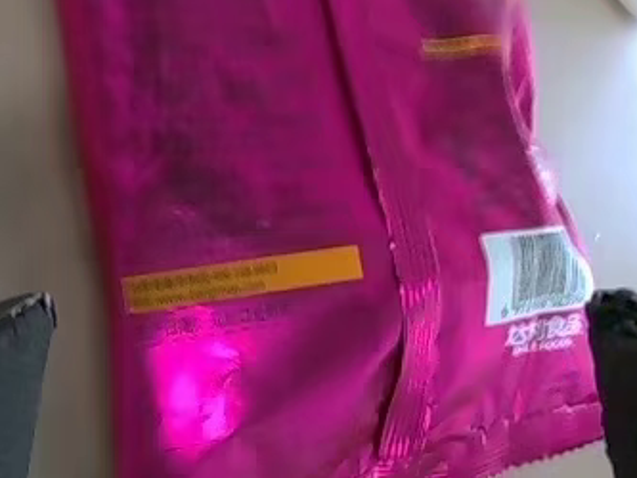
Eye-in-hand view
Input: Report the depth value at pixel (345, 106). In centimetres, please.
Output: 15.7 centimetres
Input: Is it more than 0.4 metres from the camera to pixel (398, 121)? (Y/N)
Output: N
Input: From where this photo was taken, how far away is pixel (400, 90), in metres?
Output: 0.166 metres
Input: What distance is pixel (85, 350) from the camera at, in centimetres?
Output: 12.7 centimetres
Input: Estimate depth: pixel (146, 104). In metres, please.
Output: 0.137 metres
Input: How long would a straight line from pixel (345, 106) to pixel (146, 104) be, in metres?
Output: 0.042 metres
